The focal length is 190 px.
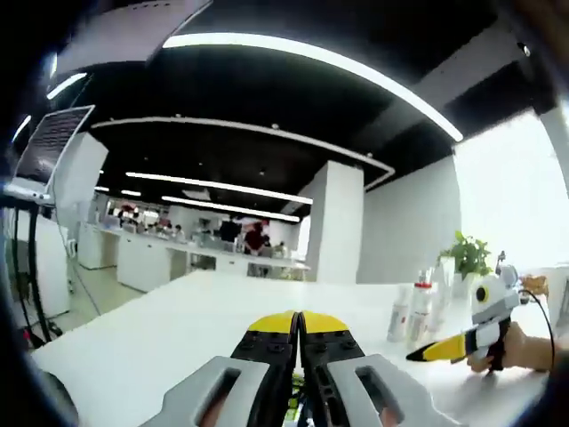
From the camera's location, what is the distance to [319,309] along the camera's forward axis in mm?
536

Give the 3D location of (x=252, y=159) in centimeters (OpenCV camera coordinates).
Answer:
(-78.1, -120.7, 338.3)

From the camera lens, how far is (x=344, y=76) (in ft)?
4.94

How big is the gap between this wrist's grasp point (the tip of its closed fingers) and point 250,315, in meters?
0.33

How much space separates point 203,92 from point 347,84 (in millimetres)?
1817

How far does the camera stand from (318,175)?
3405 mm

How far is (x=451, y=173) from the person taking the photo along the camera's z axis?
188.6 centimetres

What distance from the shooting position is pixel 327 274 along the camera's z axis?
2.69 m

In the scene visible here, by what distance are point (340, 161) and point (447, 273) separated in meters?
3.14

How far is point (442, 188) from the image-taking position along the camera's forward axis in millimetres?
2037

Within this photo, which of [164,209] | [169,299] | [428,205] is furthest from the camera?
[164,209]

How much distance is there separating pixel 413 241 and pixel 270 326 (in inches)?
116.89

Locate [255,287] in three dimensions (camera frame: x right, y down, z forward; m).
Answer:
(-0.152, 0.261, 0.724)

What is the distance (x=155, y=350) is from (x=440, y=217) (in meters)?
2.90

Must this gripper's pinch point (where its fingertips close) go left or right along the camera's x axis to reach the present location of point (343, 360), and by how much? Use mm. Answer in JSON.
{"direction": "right", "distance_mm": 22}

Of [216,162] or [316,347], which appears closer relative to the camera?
[316,347]

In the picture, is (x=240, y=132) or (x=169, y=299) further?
(x=240, y=132)

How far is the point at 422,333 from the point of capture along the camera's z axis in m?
0.24

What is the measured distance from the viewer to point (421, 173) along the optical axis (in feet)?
8.08

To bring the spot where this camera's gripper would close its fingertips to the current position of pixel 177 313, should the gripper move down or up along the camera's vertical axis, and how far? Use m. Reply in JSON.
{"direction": "down", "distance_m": 0.127}

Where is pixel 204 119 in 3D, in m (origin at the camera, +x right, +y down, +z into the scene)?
(-1.321, -1.551, 2.290)

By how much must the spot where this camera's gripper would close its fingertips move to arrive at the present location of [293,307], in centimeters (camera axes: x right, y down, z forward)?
(0.4, 19.9, 39.8)

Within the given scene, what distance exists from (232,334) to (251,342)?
0.26 meters

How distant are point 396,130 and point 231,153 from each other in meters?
2.78

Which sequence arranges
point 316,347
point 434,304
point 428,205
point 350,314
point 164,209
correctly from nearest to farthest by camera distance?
point 316,347, point 434,304, point 350,314, point 428,205, point 164,209

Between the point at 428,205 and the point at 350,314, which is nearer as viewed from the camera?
the point at 350,314

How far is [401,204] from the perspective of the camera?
110.99 inches
